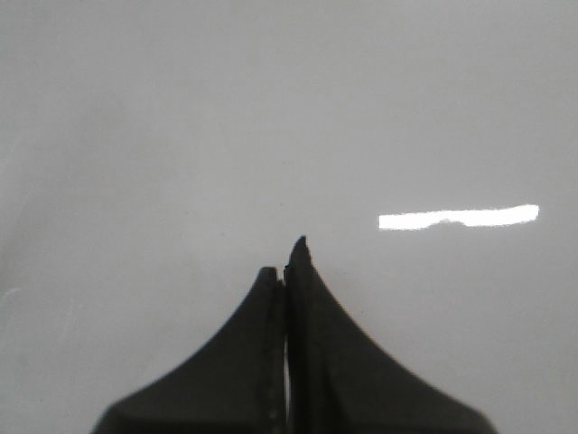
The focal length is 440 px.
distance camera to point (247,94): 38.8 cm
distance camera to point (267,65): 38.8 cm
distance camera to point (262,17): 39.4 cm
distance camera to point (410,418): 5.7 cm
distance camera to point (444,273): 35.0 cm
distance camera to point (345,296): 35.9 cm
